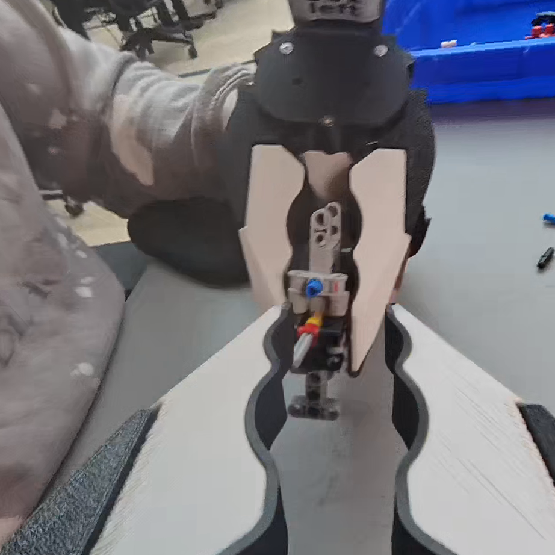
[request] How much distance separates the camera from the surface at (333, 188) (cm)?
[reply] approx. 25.0 centimeters
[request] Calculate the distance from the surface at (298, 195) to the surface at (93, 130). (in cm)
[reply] approx. 27.2 centimeters
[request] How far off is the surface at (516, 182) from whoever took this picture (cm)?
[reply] approx. 35.6 centimeters
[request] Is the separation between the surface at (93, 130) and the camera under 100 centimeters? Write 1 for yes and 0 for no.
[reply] 1
